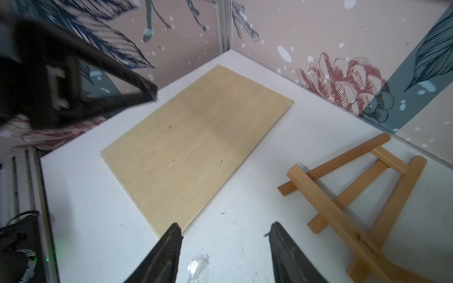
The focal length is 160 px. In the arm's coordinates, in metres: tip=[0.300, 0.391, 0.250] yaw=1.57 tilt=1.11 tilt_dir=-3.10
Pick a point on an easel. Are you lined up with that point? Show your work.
Easel: at (365, 245)
Spot straight below the gripper: (235, 255)
Error right in the image: about 0.198 m
Error up in the image: about 0.011 m
Image right, in the arm's axes = (cos(yaw), sin(yaw)) = (cos(1.57), sin(1.57)) = (0.001, 1.000)
Image up, in the arm's axes = (-sin(yaw), cos(yaw)) = (-1.000, 0.001)
Move = error right * image right + error up * image up = 0.198 * (0.001, 1.000) + 0.011 * (-1.000, 0.001) = (-0.011, 0.198) m
Target = tip + move = (0.300, 0.391) + (-0.011, 0.198) = (0.289, 0.589) m
Length of the move = sqrt((-0.011)^2 + 0.198^2) = 0.198 m
Lined up (within 0.02 m)? 0.198 >= 0.02, so no
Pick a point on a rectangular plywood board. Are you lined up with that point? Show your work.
Rectangular plywood board: at (172, 161)
Spot straight below the gripper: (235, 255)
Error right in the image: about -0.145 m
Error up in the image: about 0.171 m
Image right, in the arm's axes = (cos(yaw), sin(yaw)) = (cos(1.57), sin(1.57)) = (0.001, 1.000)
Image up, in the arm's axes = (-sin(yaw), cos(yaw)) = (-1.000, 0.001)
Move = error right * image right + error up * image up = -0.145 * (0.001, 1.000) + 0.171 * (-1.000, 0.001) = (-0.171, -0.145) m
Target = tip + move = (0.300, 0.391) + (-0.171, -0.145) = (0.129, 0.246) m
Length of the move = sqrt((-0.171)^2 + (-0.145)^2) = 0.224 m
Lined up (within 0.02 m)? 0.224 >= 0.02, so no
